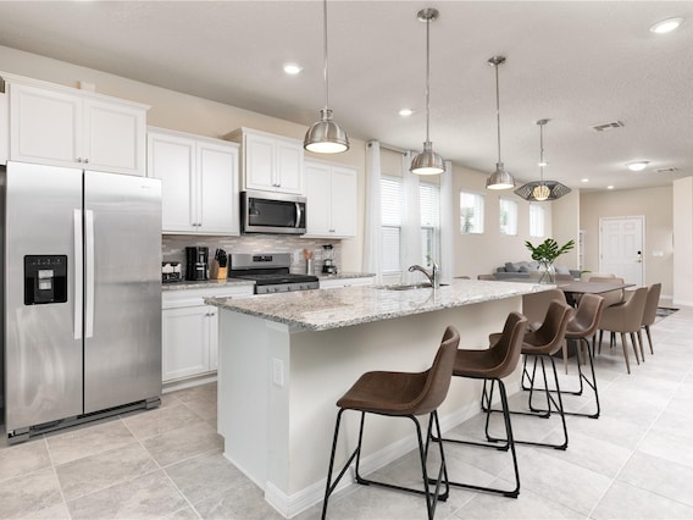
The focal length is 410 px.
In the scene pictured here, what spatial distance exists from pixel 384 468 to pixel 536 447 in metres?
0.98

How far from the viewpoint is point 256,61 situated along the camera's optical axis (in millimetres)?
3438

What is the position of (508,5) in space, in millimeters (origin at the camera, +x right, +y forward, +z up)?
(1046, 2623, 1643)

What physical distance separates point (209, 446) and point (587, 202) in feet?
38.5

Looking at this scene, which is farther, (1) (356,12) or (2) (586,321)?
(2) (586,321)

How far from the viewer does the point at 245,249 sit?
458 centimetres

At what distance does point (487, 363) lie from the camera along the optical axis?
7.76 ft

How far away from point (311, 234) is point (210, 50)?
2.25 meters

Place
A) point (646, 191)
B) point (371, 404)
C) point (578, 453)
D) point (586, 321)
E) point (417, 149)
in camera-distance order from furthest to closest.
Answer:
1. point (646, 191)
2. point (417, 149)
3. point (586, 321)
4. point (578, 453)
5. point (371, 404)

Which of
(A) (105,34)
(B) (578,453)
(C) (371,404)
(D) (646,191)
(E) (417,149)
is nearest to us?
(C) (371,404)

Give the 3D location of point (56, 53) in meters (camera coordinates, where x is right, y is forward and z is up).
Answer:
(-2.32, 3.33, 1.66)

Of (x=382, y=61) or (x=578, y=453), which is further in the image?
(x=382, y=61)

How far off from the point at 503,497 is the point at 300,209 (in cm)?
340

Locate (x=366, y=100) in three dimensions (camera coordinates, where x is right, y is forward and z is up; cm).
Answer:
(22, 431, 168)

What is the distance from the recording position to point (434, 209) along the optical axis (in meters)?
6.96

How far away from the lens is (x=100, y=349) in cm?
291

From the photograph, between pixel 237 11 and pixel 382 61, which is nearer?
pixel 237 11

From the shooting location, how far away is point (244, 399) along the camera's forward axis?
222 centimetres

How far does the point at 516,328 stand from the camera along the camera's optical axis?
210 cm

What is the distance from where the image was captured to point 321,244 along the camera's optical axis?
17.6 ft

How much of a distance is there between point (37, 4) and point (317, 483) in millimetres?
3378

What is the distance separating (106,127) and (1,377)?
2.03 m

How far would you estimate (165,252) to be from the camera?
4016 mm
